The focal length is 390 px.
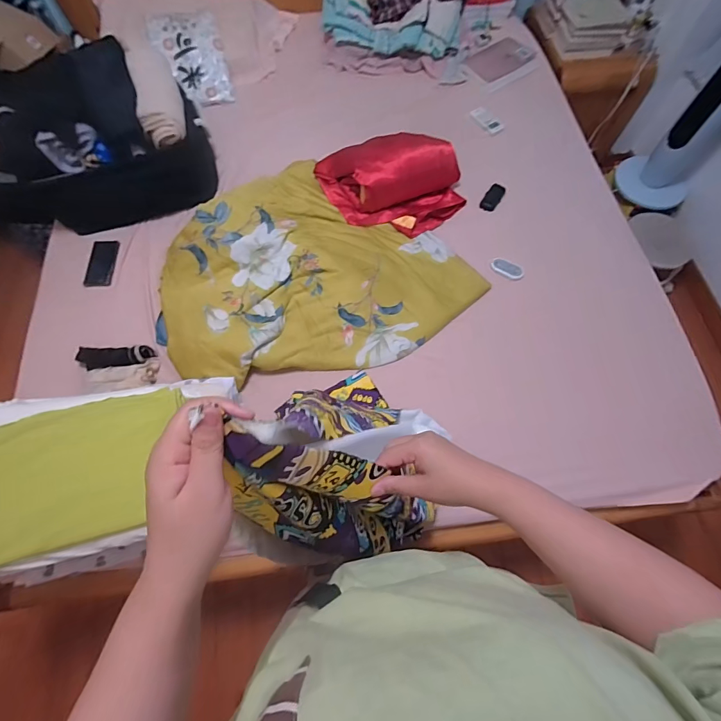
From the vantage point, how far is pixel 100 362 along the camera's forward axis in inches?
40.08

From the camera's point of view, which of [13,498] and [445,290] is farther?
[445,290]

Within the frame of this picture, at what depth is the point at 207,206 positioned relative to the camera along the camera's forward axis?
1.114 metres

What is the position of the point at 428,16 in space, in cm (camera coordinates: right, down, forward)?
(24.5, -124.5, 142.3)

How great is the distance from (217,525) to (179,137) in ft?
3.632

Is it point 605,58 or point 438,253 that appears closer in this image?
point 438,253

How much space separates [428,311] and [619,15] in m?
1.465

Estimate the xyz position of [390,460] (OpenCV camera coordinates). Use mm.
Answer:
(33, 112, 440)

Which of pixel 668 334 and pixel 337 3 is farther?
pixel 337 3

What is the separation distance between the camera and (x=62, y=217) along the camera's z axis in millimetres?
1453

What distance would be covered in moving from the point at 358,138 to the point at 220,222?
77.7 cm

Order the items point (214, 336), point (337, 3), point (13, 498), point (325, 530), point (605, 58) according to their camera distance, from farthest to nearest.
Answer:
1. point (605, 58)
2. point (337, 3)
3. point (214, 336)
4. point (13, 498)
5. point (325, 530)

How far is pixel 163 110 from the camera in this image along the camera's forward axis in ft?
3.368

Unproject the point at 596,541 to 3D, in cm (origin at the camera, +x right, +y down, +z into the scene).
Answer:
(22.9, 17.6, 38.2)

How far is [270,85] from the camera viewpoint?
4.837 feet

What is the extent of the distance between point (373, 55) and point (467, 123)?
1.440 ft

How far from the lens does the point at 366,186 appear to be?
1.074 m

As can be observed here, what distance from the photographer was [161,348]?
1.046m

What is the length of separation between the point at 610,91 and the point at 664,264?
2.516 feet

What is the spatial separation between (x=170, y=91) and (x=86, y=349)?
28.50 inches

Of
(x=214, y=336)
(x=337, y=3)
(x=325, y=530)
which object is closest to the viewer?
(x=325, y=530)

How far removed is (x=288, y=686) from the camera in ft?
0.944

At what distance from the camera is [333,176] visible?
1.168 metres
